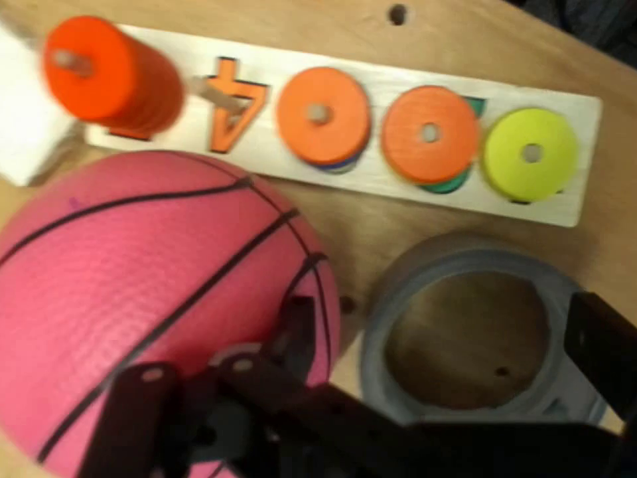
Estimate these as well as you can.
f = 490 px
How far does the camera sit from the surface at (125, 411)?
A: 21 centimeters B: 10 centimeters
B
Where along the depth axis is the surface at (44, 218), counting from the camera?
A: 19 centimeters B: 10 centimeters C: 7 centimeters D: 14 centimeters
D
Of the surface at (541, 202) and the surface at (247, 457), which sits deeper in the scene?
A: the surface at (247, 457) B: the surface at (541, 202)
B
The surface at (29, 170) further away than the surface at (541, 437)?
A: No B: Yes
B
